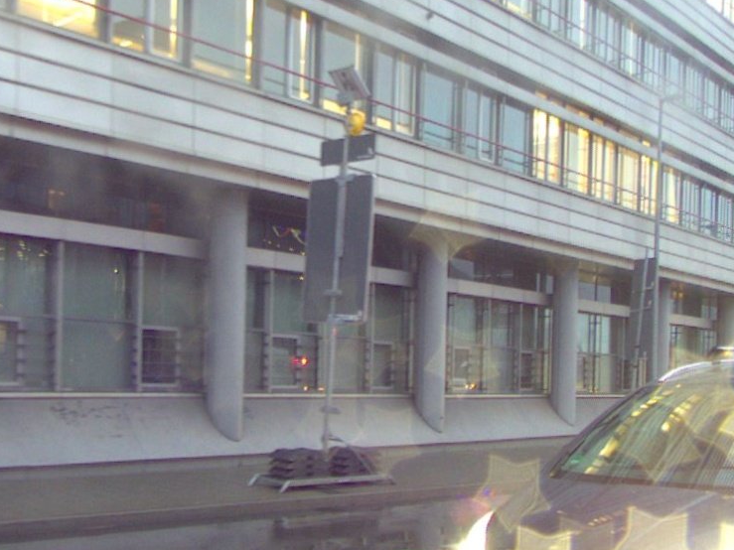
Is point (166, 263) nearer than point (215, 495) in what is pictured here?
No

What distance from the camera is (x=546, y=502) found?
4783mm

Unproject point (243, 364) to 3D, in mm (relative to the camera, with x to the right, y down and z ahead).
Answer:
(-1998, 1388, 15756)

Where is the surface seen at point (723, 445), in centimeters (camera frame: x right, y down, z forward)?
(220, 105, 655)

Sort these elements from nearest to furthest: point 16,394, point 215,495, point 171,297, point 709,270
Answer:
point 215,495
point 16,394
point 171,297
point 709,270

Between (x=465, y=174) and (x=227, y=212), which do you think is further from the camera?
(x=465, y=174)

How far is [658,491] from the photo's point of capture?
4.72 metres

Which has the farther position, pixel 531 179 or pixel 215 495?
pixel 531 179

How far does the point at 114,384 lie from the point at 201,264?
2641 mm

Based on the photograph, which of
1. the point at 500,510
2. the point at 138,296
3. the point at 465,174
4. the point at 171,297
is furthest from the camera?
the point at 465,174

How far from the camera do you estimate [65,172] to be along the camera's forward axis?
561 inches

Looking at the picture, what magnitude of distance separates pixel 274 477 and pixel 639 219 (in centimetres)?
1687

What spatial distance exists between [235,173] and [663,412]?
9889 mm

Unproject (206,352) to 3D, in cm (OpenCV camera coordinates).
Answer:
(-269, 124, 1627)

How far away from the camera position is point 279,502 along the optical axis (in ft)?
39.9

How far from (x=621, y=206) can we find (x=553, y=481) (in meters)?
21.8

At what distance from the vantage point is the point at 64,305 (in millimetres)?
14030

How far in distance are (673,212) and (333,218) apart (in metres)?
17.9

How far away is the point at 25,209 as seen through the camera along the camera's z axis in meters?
13.4

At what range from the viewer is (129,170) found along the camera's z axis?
14870mm

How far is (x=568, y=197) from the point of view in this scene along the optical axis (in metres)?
23.9

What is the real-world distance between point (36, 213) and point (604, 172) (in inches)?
627

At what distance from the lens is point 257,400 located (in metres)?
16.8
